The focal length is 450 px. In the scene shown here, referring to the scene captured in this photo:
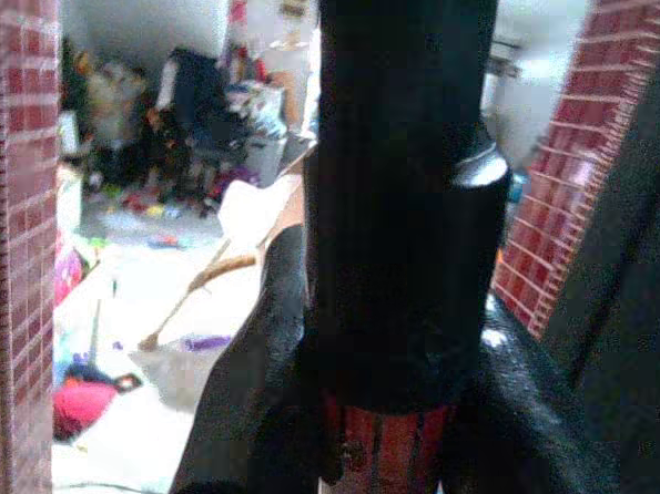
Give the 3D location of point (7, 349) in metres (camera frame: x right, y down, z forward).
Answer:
(-0.474, 0.151, 0.672)

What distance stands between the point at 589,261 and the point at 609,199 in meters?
0.11

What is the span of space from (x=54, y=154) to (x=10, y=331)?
27.8cm

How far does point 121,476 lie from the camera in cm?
108.2

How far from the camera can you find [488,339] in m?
0.06

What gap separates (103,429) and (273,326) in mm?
1357

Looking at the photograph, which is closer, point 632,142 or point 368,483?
point 368,483

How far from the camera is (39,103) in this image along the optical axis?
655mm

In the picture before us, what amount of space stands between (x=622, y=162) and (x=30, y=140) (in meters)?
0.89

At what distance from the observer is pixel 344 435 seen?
63 mm

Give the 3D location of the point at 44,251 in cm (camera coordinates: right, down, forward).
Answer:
(-46.5, 0.8, 74.3)

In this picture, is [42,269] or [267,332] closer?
[267,332]

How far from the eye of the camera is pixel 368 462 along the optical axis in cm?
6.5

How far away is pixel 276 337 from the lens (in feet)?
0.21

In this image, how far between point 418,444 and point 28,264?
0.78 meters

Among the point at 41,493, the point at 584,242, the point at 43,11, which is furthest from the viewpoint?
the point at 41,493

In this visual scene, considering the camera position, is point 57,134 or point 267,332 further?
point 57,134

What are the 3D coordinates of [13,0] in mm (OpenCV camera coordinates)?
(-394, -308, 570)

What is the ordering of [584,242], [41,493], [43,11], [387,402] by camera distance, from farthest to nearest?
[41,493]
[584,242]
[43,11]
[387,402]

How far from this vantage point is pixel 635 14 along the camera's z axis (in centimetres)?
67.3

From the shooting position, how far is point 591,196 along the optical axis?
0.75 meters

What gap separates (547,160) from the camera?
0.86 metres
